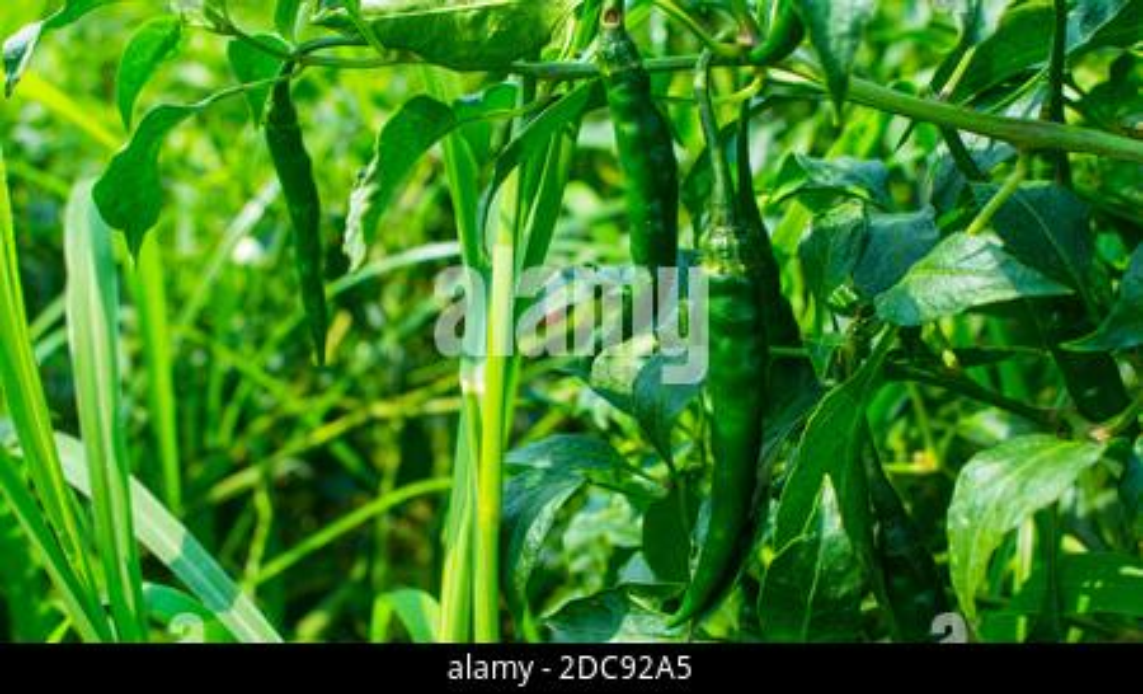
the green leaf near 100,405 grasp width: 11 millimeters.
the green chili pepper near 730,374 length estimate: 108 millimeters.
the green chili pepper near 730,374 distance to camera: 509 millimeters.
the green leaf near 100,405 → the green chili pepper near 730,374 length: 239 millimeters.
